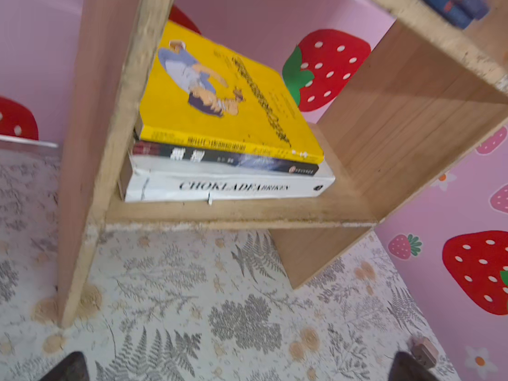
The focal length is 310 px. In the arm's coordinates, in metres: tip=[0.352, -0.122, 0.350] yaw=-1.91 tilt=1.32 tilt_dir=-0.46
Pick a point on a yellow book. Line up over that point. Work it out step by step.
Yellow book: pixel (222, 94)
Going straight down, the gripper lands: below the image
Offset right in the image ~ 0.004 m
Offset up in the image ~ 0.253 m
Image right, in the arm's axes = (cos(yaw), sin(yaw)) = (cos(-1.91), sin(-1.91)) = (-0.333, -0.943)
Image up, in the arm's axes = (-sin(yaw), cos(yaw)) = (0.943, -0.333)
Move = offset right * image right + offset up * image up = 0.004 * (-0.333, -0.943) + 0.253 * (0.943, -0.333) = (0.237, -0.088) m
New position = tip + move = (0.352, -0.122) + (0.237, -0.088) = (0.589, -0.210) m
Distance to move = sqrt(0.237**2 + (-0.088)**2) = 0.253 m
Lined up already (within 0.02 m)? 0.253 >= 0.02, so no
